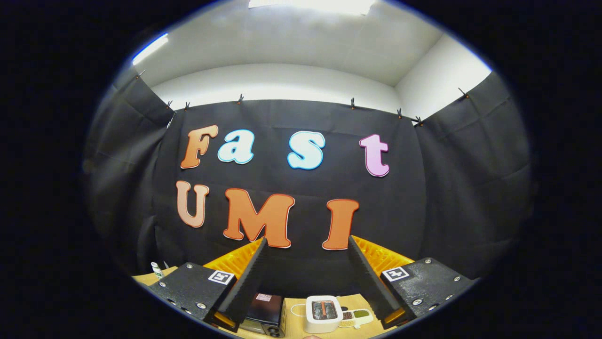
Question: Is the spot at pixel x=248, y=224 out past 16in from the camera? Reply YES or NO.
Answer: YES.

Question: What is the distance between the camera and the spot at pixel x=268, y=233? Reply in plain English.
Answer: The spot at pixel x=268, y=233 sits 65.0cm from the camera.

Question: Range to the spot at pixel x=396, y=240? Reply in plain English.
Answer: The depth of the spot at pixel x=396, y=240 is 63.4cm.

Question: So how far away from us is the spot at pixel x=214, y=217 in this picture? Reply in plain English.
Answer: The range from the camera to the spot at pixel x=214, y=217 is 66.7cm.

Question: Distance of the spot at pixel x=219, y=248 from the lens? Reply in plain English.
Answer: The spot at pixel x=219, y=248 has a depth from the camera of 62.4cm.

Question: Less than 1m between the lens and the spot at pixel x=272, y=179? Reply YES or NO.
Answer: YES.

